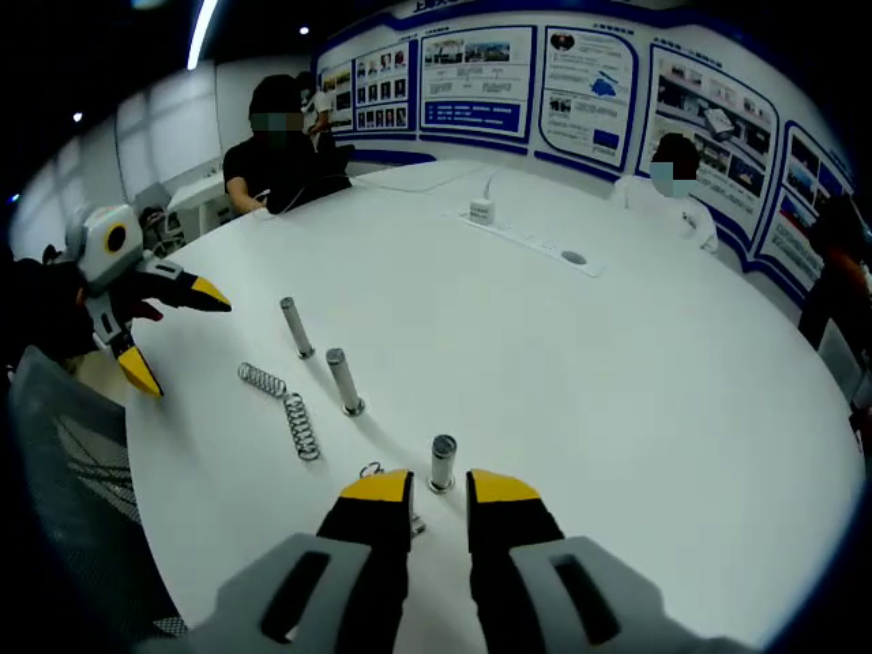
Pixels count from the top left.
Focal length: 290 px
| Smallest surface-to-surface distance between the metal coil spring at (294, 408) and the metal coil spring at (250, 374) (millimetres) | 12 |
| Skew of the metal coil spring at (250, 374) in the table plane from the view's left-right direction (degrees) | 18 |
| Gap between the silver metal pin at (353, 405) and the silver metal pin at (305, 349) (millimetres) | 64 |
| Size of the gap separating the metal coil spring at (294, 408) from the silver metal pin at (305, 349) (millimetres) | 47 |
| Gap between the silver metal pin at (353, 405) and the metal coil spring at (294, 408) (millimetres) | 26 |
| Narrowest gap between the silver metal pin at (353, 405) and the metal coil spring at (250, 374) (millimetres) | 53 |
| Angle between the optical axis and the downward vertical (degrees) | 48 |
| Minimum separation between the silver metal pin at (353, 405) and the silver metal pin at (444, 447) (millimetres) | 69 |
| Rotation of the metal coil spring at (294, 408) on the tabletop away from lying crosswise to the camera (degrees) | 59 |
